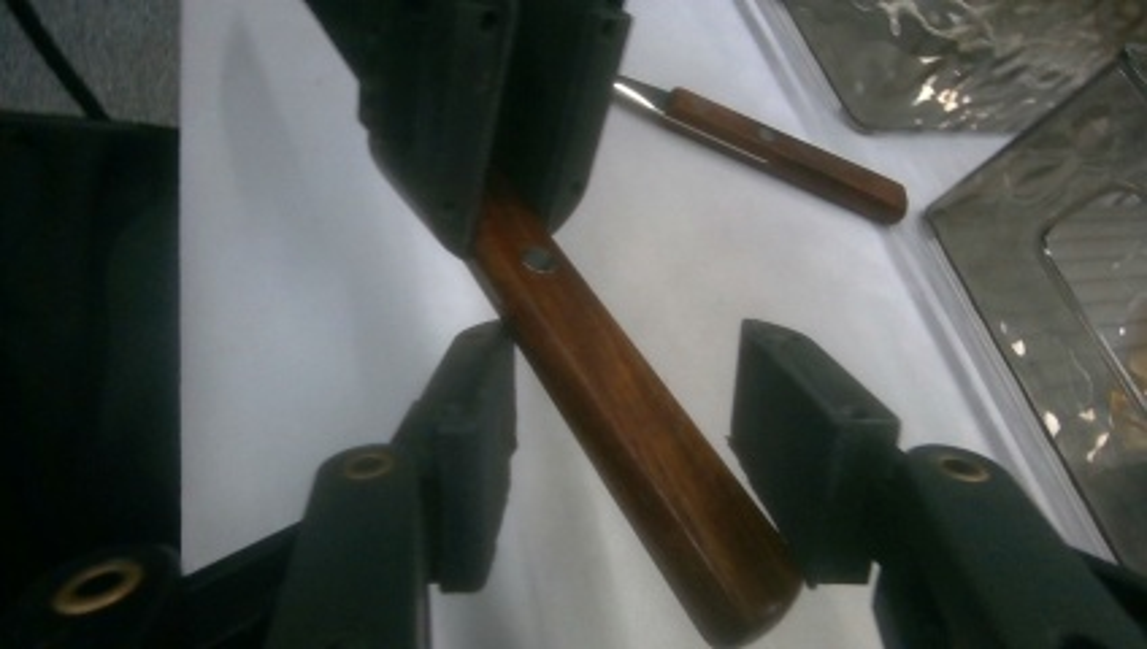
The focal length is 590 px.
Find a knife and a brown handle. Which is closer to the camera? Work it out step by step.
Knife: at (815, 169), depth ≈ 21.1 cm
Brown handle: at (710, 539), depth ≈ 7.7 cm
Depths: 7.7 < 21.1
Closer: brown handle
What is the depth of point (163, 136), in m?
0.22
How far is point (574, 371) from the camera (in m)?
0.09
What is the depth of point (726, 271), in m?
0.19
